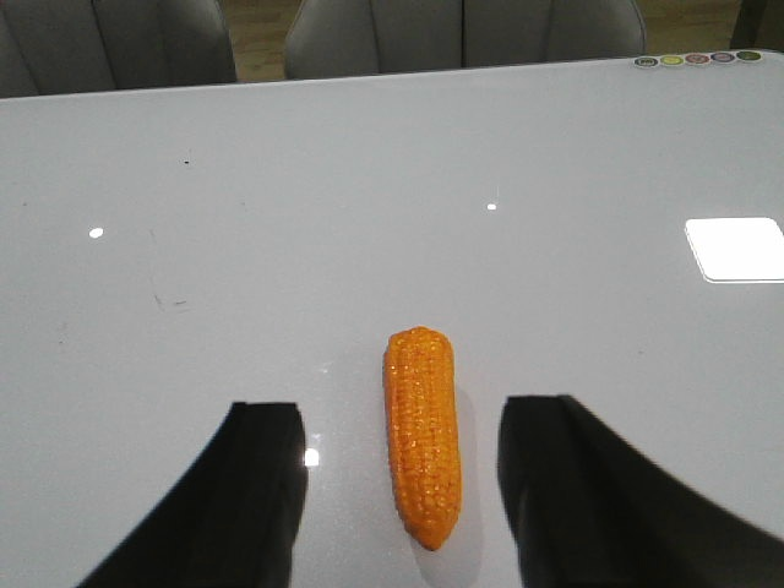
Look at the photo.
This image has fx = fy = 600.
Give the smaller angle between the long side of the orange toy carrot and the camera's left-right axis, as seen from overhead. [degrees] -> Approximately 89°.
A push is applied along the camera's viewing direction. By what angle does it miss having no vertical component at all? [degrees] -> Approximately 44°.
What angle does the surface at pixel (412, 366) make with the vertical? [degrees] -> Approximately 86°.
